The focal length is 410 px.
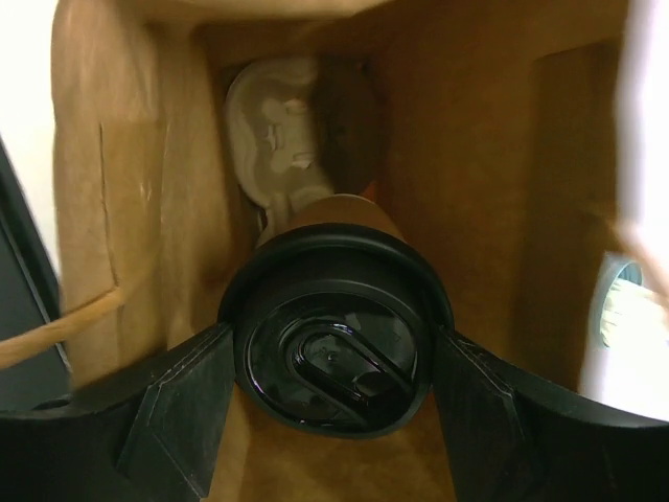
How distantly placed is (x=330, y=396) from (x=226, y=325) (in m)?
0.04

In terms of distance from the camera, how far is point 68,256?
0.09 meters

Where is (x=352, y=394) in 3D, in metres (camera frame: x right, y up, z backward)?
(0.006, -0.046, -0.129)

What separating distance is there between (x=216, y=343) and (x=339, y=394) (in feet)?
0.14

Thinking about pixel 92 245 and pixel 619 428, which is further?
pixel 92 245

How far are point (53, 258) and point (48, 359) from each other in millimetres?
72

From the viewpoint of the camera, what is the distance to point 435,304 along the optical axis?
5.07 inches

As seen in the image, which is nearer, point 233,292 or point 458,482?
point 458,482

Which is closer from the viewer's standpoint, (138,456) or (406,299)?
(138,456)

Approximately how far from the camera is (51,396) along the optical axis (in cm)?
29.2

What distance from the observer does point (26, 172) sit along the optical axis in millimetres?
253

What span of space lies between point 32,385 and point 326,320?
0.27m

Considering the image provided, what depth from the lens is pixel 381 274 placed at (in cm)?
12.1

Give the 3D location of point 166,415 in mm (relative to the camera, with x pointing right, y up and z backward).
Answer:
(-28, -28, -68)

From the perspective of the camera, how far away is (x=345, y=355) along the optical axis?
12.6 cm

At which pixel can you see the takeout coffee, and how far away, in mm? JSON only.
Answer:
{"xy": [335, 345], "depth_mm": 125}

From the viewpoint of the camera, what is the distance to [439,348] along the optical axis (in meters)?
0.10

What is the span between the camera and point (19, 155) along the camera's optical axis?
0.25m
